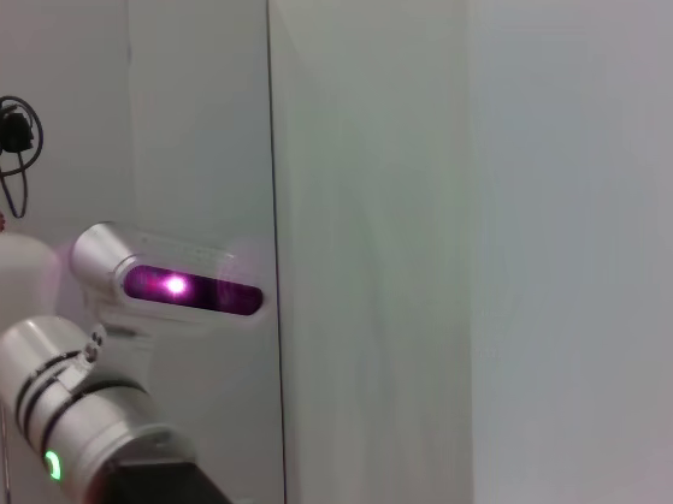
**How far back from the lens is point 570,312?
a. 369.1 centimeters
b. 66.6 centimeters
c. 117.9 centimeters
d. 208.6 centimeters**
b. 66.6 centimeters

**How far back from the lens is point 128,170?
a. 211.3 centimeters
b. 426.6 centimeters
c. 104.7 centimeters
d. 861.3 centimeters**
a. 211.3 centimeters

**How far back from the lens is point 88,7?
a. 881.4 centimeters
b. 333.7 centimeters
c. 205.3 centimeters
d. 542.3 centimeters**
c. 205.3 centimeters

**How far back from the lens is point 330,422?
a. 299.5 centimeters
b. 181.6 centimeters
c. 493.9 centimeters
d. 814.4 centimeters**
b. 181.6 centimeters

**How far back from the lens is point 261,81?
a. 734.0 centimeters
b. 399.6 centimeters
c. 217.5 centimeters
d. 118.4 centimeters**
c. 217.5 centimeters

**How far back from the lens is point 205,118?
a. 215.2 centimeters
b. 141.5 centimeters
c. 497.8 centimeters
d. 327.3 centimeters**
a. 215.2 centimeters

